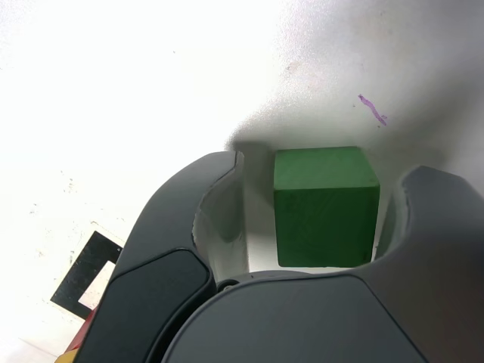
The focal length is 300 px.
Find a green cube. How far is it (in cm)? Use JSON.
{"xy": [327, 208], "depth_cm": 11.5}
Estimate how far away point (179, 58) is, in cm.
13.4
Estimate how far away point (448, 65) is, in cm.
12.0
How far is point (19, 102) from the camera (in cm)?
15.6
